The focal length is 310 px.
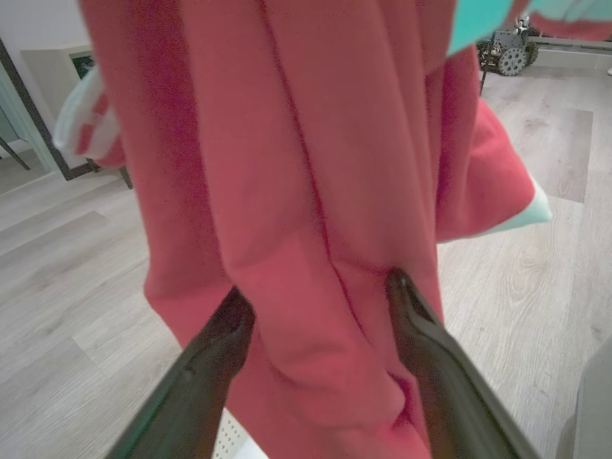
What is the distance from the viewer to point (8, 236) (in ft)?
3.757

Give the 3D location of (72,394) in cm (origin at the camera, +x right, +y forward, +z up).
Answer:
(-46.3, 64.8, -33.0)

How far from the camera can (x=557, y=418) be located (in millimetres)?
516

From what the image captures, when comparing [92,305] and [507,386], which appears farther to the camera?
[92,305]

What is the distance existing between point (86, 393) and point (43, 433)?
0.286 feet

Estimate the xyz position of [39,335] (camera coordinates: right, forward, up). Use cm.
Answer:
(-63.5, 77.8, -25.2)

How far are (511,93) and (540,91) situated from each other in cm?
22.4

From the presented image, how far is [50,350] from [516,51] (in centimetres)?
332.3

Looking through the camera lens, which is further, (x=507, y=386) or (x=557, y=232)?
(x=557, y=232)

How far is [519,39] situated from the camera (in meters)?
2.449

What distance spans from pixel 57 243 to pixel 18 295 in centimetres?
23.1

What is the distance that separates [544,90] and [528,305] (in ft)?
7.123

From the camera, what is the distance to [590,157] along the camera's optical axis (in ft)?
4.218

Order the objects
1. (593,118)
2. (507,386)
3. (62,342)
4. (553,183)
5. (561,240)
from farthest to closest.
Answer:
(593,118) > (553,183) > (561,240) > (62,342) > (507,386)

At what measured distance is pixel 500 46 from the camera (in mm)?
2545

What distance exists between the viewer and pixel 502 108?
185.5 cm

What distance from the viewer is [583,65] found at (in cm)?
262.4

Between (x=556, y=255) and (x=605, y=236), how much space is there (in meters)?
0.204

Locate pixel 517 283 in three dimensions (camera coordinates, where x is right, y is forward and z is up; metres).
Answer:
(0.523, 0.763, -0.134)

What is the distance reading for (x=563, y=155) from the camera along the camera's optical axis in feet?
4.305

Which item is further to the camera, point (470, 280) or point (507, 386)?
point (470, 280)

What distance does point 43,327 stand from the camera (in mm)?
793

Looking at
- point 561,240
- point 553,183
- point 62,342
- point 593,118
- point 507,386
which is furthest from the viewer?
point 593,118
